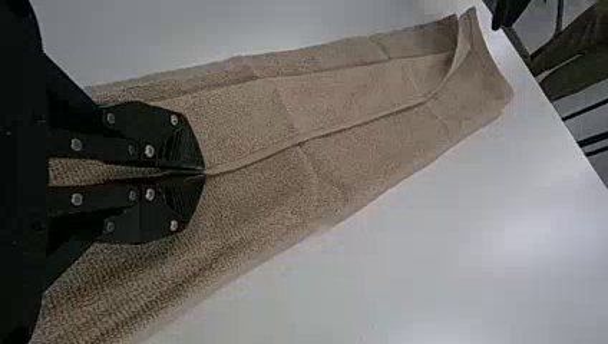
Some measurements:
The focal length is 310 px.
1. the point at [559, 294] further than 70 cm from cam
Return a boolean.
False
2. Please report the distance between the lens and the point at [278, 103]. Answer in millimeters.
Around 281 mm.
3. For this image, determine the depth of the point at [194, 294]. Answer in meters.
Around 0.191 m.
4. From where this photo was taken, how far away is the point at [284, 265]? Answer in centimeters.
Around 22.9 cm.
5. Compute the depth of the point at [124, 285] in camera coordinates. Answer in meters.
Around 0.177 m.
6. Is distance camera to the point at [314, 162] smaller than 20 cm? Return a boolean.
False
